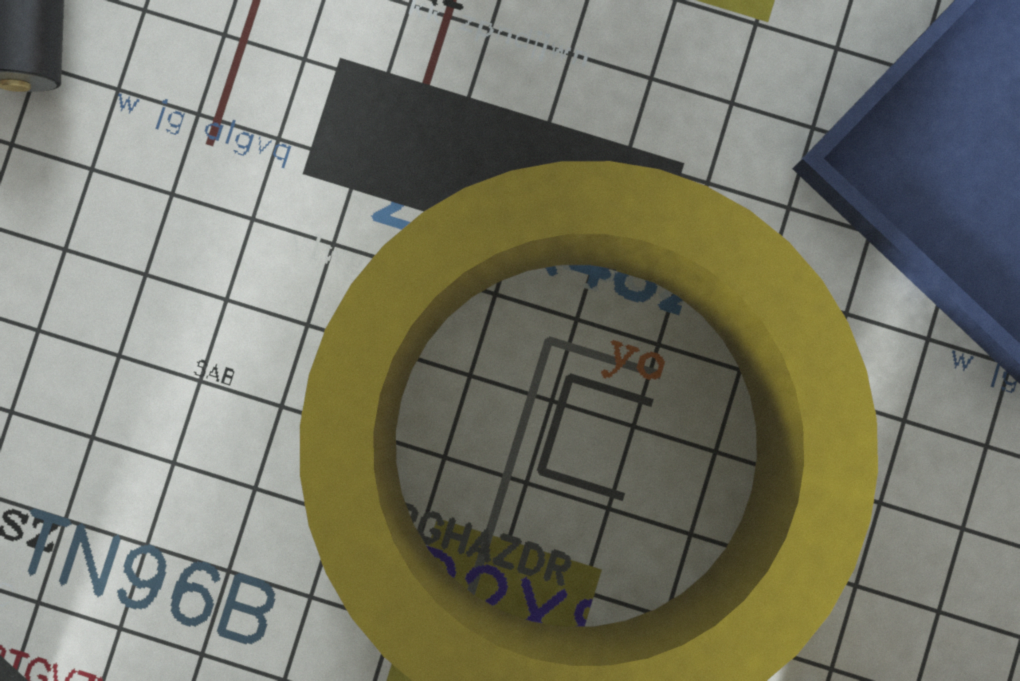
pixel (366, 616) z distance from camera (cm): 24
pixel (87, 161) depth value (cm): 30
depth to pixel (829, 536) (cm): 24
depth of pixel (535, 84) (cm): 30
